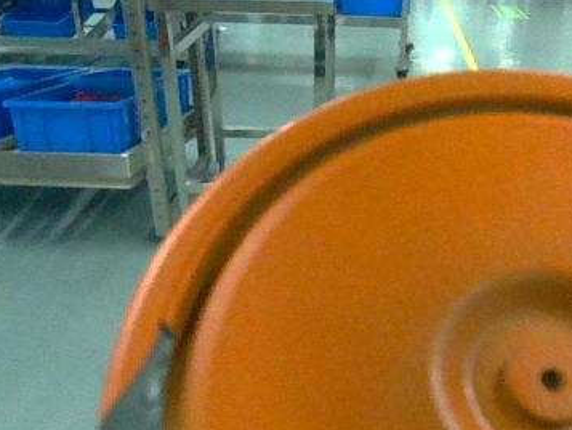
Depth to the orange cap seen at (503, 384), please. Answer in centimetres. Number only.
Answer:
7.6
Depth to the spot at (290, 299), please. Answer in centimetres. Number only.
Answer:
8.4
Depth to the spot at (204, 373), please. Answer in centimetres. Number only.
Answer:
8.0
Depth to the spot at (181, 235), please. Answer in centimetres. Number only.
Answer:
9.1
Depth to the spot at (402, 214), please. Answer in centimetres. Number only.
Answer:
8.6
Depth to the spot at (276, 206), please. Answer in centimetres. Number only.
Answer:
9.0
